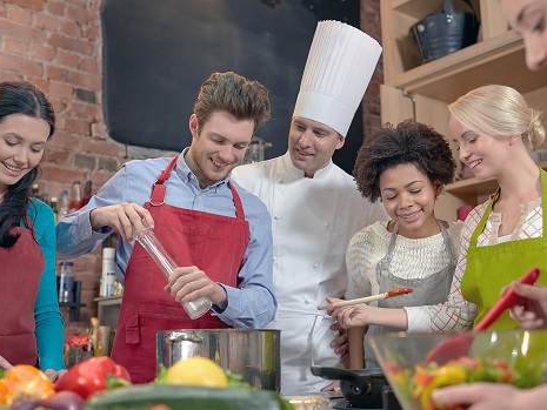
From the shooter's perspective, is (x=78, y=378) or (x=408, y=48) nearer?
(x=78, y=378)

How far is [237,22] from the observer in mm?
4188

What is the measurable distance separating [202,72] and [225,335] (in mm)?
3001

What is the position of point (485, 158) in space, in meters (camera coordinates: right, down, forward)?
(0.53, -0.12, 1.73)

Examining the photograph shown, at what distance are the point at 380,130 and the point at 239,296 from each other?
0.70 meters

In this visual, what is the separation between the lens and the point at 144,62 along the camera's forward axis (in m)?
3.83

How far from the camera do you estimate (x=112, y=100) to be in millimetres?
3831

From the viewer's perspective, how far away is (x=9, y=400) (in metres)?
0.78

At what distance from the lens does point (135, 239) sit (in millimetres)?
1743

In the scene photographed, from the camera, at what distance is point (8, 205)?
1789 millimetres

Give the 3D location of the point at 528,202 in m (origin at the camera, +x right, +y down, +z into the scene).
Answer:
(0.62, -0.01, 1.69)

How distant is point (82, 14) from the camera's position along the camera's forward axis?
152 inches

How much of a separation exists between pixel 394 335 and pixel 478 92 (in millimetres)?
1173

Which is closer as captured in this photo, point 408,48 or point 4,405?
point 4,405

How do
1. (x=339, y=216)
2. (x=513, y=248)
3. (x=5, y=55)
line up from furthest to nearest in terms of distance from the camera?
(x=5, y=55), (x=339, y=216), (x=513, y=248)

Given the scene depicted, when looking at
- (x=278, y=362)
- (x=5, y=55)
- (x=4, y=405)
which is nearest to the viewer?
(x=4, y=405)

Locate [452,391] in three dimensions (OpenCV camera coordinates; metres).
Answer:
(0.16, 0.17, 0.64)

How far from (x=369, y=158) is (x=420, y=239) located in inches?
10.8

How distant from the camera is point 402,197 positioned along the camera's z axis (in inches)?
75.3

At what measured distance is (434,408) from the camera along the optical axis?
2.20 ft

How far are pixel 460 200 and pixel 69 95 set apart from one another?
6.96 feet

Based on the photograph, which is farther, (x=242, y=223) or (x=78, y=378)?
(x=242, y=223)

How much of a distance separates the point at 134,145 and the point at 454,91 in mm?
1737
